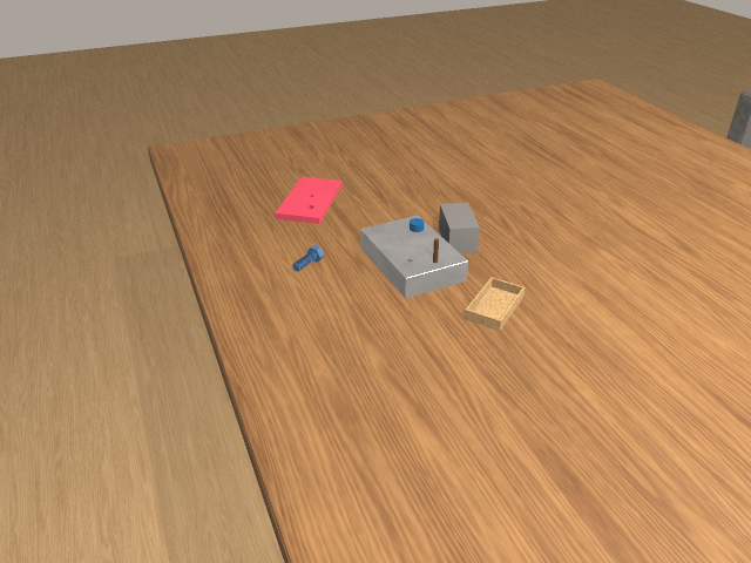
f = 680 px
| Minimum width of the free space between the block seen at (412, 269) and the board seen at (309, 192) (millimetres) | 87mm |
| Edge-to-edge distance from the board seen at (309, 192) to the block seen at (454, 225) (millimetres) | 165mm |
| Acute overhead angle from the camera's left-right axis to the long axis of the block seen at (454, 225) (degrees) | 84 deg |
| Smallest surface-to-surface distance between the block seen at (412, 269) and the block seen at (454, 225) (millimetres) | 10mm |
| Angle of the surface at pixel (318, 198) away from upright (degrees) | 89 deg |
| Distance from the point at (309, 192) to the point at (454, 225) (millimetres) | 250mm |
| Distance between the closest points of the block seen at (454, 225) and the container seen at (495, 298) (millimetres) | 77mm |
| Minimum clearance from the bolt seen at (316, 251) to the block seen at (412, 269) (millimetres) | 55mm |
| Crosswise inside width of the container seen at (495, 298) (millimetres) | 38mm |
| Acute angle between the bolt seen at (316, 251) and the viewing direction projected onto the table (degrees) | 35 deg |
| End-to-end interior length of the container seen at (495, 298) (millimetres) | 71mm |
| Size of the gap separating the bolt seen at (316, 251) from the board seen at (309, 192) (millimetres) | 83mm |
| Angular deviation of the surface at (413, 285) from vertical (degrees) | 0 deg |
